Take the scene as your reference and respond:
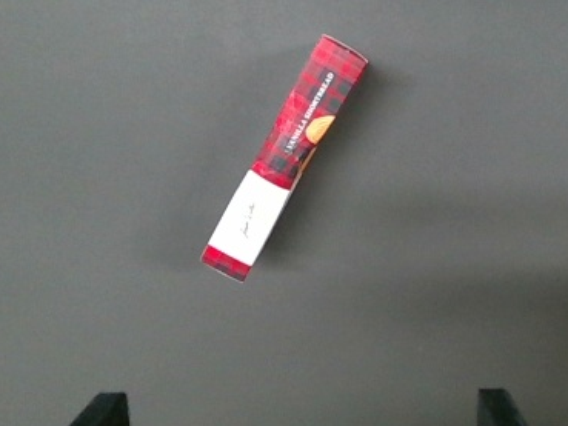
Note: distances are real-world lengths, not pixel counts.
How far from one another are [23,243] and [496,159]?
1.496 feet

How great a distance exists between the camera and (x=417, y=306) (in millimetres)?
582

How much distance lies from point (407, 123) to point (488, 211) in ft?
0.378

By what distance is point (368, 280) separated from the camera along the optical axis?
57.9cm

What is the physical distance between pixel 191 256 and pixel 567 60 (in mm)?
394

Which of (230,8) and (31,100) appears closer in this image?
(230,8)

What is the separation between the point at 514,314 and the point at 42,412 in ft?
1.638

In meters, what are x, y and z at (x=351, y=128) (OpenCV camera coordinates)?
(0.063, -0.078, 0.545)

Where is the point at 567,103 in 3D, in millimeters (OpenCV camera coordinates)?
(257, -99, 516)

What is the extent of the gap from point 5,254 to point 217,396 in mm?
250

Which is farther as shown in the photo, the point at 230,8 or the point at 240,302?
the point at 240,302

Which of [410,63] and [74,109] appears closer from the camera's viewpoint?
[410,63]

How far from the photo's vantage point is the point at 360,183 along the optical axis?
0.555m

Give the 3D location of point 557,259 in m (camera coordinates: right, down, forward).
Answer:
(0.266, 0.045, 0.556)

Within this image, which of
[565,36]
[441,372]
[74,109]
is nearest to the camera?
[565,36]

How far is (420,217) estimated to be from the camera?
557 millimetres

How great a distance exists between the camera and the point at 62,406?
0.661 meters

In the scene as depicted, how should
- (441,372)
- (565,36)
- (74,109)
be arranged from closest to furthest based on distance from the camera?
(565,36)
(74,109)
(441,372)

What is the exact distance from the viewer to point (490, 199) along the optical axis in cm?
54.7

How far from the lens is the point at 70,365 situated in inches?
24.88

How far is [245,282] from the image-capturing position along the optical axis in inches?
23.78

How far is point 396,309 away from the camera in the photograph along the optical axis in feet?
1.918
